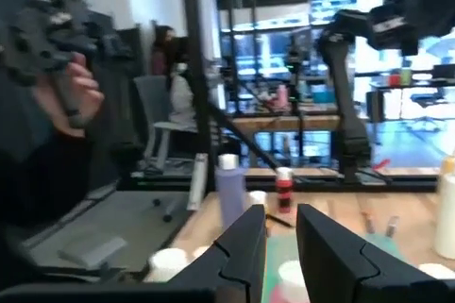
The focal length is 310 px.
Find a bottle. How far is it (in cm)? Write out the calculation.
Position in the image: (228, 173)
Edges: (218, 191), (245, 190)
Size in pixels = √((245 - 218)² + (191 - 190)²) = 27 px
Real size ≈ 5.0 cm
Depth = focal length × real size / size in pixels = 310 × 5.0 / 27 = 57.4 cm
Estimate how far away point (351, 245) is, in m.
0.073
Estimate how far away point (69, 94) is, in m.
0.529
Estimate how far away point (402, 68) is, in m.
4.180
